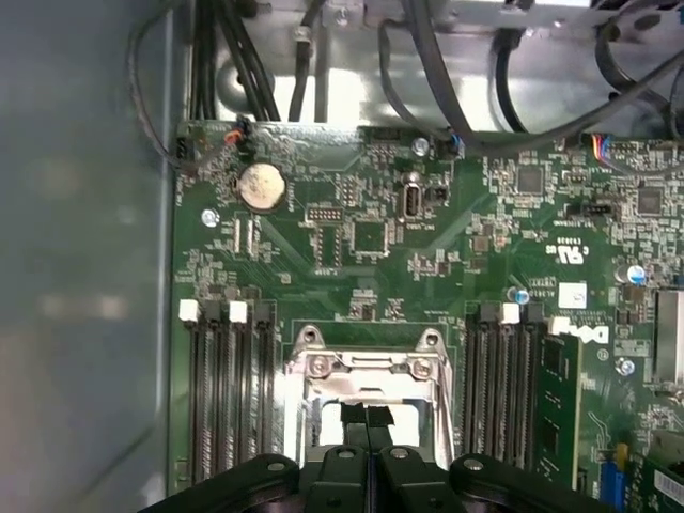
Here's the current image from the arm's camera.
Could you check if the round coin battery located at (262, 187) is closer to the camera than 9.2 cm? nope
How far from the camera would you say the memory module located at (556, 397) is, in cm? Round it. approximately 18 cm
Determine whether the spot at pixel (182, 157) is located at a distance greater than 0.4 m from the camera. nope
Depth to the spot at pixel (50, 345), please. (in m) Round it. approximately 0.11 m
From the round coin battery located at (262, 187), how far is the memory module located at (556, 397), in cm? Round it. approximately 16 cm
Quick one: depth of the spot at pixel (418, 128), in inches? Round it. approximately 8 in
